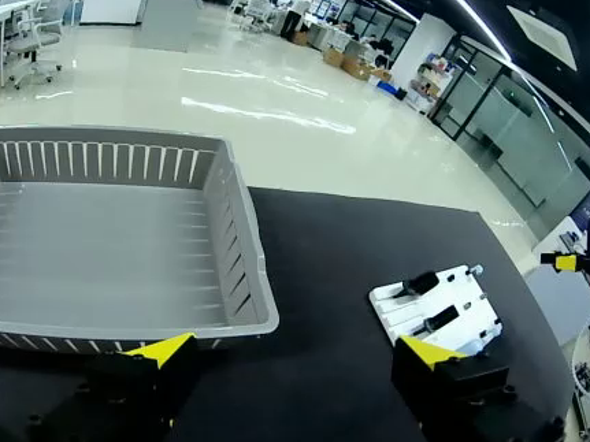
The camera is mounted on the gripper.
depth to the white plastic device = 16.3 in
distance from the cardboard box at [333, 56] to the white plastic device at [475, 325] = 249.1 in
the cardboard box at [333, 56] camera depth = 210.4 in
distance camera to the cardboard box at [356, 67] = 207.2 in
